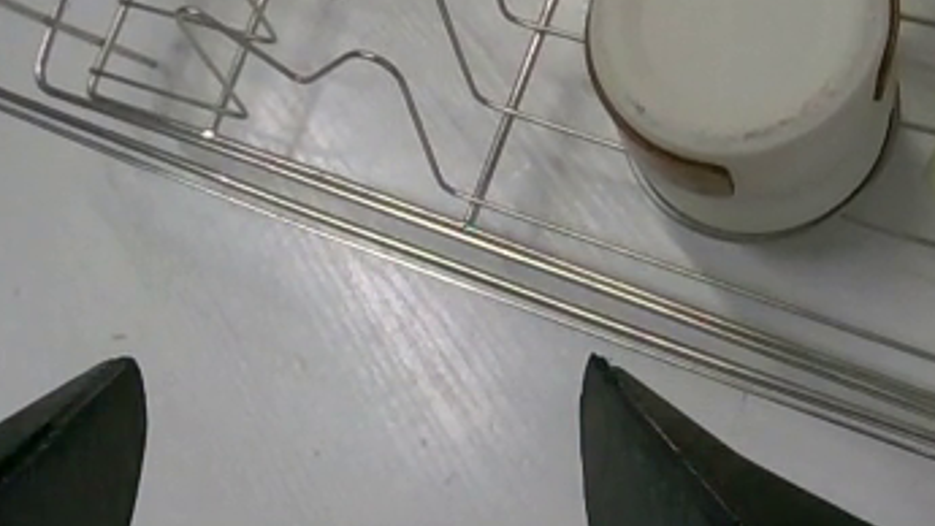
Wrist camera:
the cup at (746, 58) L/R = Right
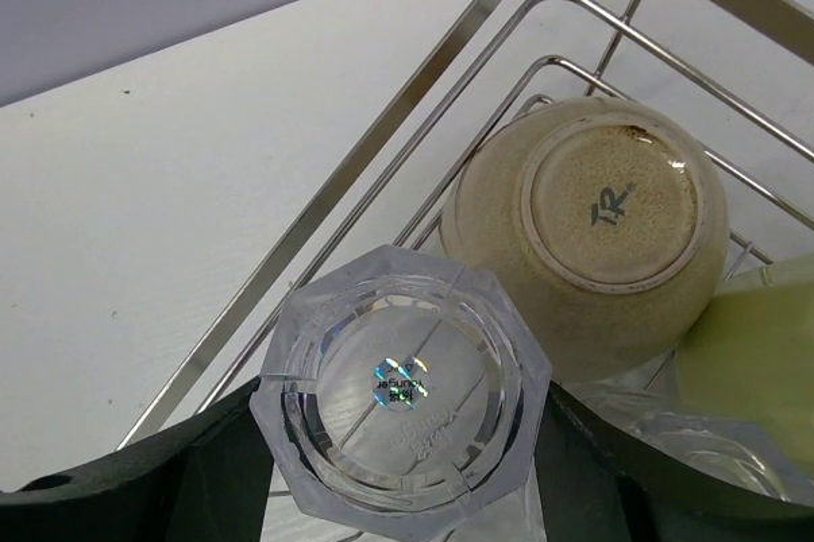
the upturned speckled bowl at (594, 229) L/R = Right
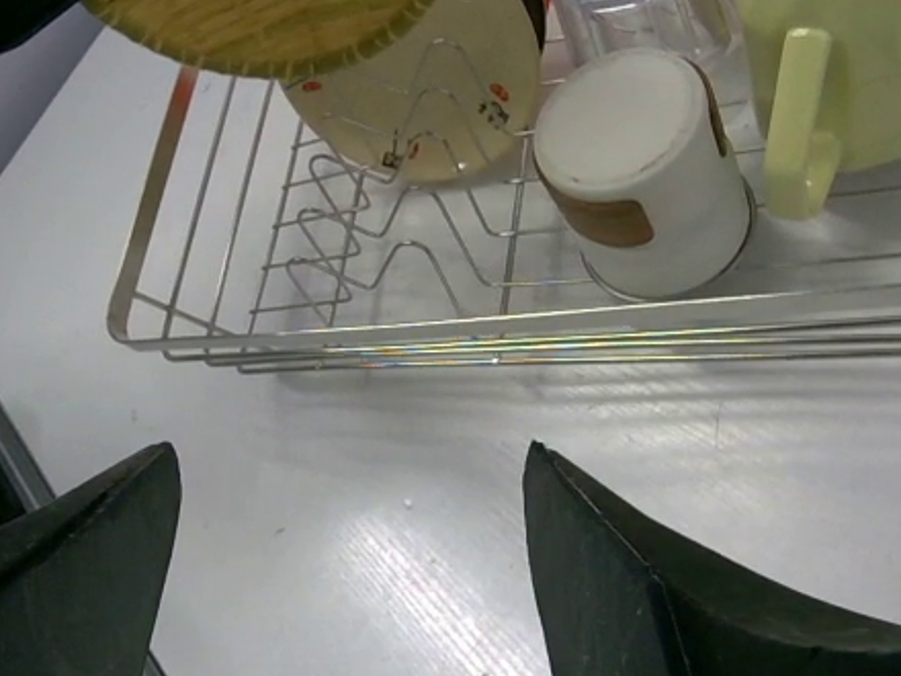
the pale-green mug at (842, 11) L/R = Right
